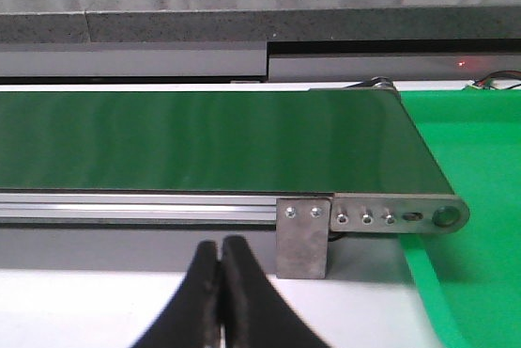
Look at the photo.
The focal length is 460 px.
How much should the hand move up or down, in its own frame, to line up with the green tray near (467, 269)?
Down: 11.8 centimetres.

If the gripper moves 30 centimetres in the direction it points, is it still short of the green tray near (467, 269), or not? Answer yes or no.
No.

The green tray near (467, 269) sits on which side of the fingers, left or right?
Right.

